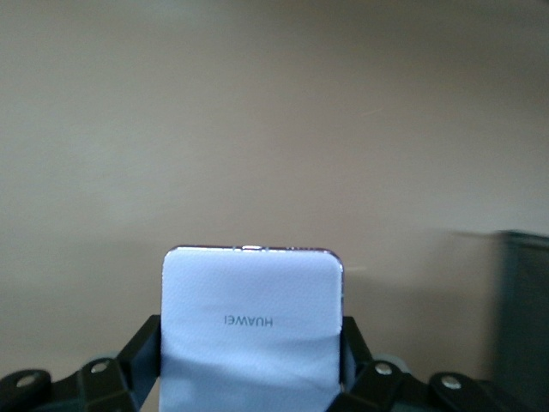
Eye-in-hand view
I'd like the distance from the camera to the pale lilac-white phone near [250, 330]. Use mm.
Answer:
139mm
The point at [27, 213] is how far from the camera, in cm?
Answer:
25.6cm
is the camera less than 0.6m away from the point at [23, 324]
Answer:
yes
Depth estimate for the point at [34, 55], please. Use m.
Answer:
0.266m
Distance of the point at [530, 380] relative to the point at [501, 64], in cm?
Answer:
27.6cm
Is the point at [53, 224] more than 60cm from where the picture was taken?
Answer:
no
